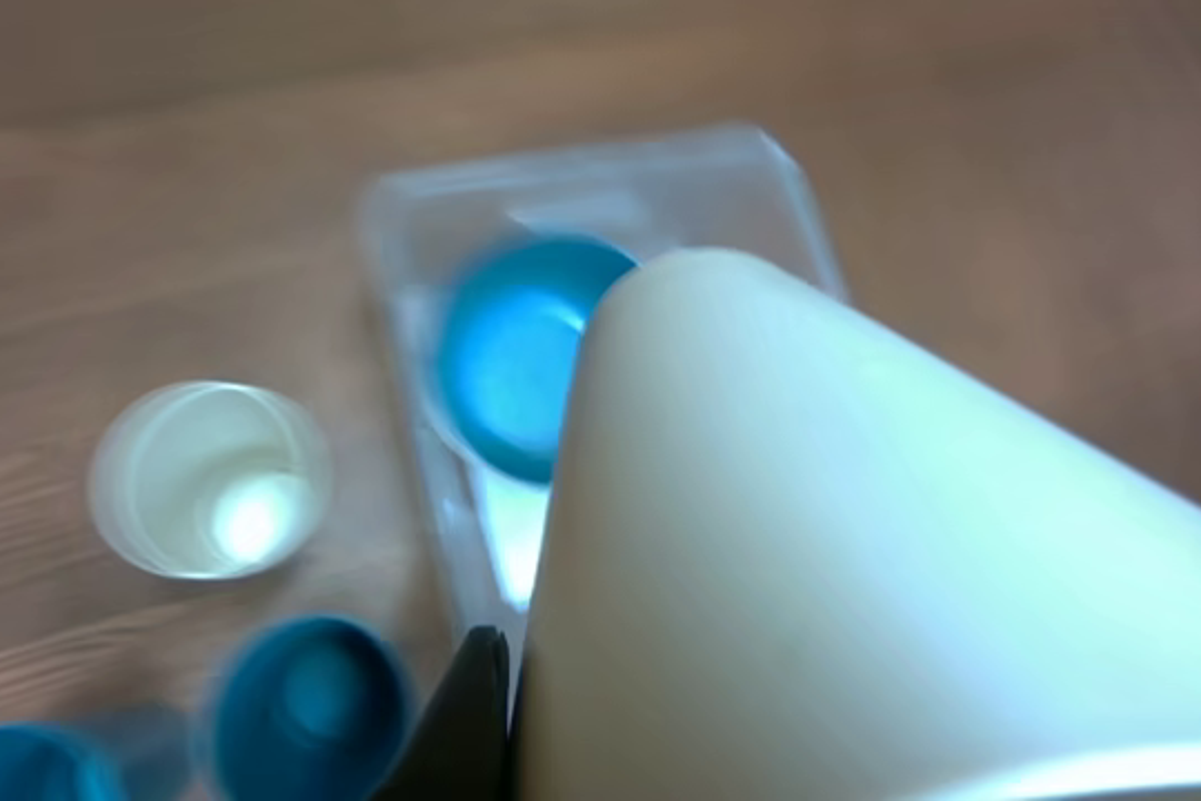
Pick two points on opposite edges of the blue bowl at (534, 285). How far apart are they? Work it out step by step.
Actual size ≈ 15.1 cm
Opposite edges: (476, 452), (561, 237)
Size in pixels = √((561 - 476)² + (452 - 237)²) = 231 px
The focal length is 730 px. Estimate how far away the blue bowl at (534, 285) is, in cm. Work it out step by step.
Depth = focal length · actual size / size in pixels = 730 · 15.1 / 231 = 47.7 cm
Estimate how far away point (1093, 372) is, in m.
0.627
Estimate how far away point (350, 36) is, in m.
0.601
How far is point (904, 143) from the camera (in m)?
0.664
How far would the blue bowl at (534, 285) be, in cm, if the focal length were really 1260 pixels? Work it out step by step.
Depth = focal length · actual size / size in pixels = 1260 · 15.1 / 231 = 82.4 cm
